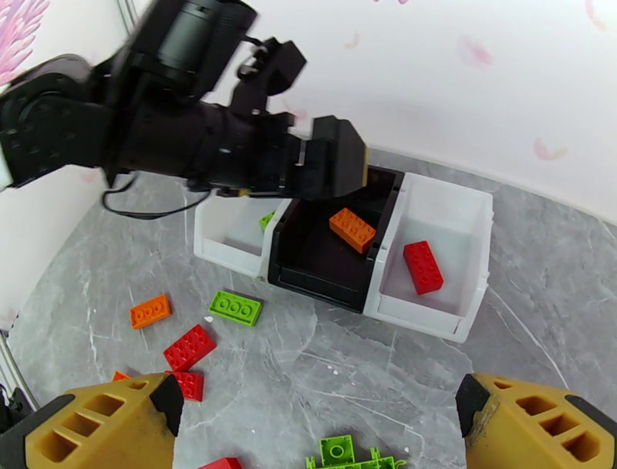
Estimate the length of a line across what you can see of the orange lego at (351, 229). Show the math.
Actual span ≈ 3.6 cm
Opposite edges: (344, 240), (360, 219)
Span in the image = √((360 − 344)² + (240 − 219)²) = 26 px
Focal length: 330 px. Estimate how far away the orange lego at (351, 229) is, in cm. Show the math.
Depth = focal length × actual span / span in the image = 330 × 3.6 / 26 = 45.7 cm
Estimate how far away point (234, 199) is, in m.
0.47
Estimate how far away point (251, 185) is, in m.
0.24
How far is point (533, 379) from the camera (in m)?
0.29
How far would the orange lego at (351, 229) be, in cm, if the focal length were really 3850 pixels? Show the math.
Depth = focal length × actual span / span in the image = 3850 × 3.6 / 26 = 533.1 cm
